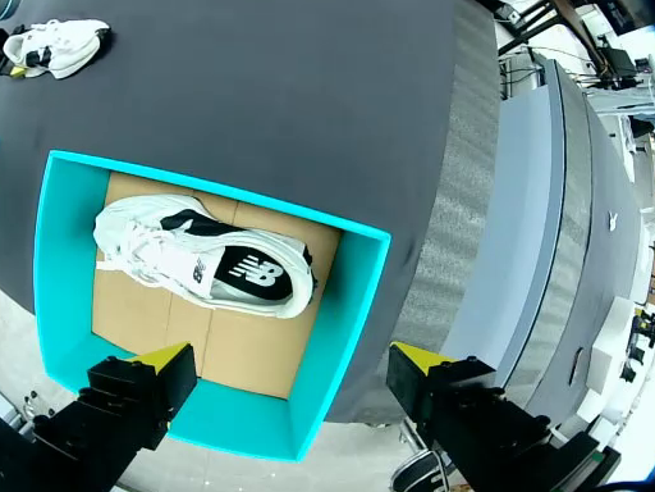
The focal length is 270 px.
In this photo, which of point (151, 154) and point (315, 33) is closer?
point (151, 154)

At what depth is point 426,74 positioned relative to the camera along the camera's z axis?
1.226 ft

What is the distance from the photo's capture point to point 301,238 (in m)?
0.361

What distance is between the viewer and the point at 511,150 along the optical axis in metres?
0.691

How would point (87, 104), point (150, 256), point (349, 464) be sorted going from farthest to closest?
point (349, 464)
point (87, 104)
point (150, 256)

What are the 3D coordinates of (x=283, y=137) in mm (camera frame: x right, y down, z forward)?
(-57, -147, 343)

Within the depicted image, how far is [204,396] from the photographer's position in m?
0.319

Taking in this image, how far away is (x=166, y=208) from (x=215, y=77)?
206mm

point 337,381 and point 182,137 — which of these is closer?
point 337,381

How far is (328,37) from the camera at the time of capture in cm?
33.4

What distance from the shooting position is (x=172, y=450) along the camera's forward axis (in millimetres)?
1155

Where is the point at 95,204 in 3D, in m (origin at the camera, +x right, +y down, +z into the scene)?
(-0.324, -0.060, 0.274)

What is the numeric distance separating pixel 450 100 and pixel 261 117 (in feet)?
1.058

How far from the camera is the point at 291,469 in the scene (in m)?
1.315

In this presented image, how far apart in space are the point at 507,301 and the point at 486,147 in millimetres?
441

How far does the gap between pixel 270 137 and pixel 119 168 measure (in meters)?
0.206

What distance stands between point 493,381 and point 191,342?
390 millimetres

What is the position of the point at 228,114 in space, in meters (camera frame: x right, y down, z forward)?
(-0.132, -0.182, 0.323)

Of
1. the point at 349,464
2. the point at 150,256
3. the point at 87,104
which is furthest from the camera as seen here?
the point at 349,464

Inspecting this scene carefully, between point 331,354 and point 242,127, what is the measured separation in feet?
1.011

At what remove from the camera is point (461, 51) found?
0.383 meters

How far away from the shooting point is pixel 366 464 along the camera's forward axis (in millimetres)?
1418

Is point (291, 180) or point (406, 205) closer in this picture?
point (291, 180)
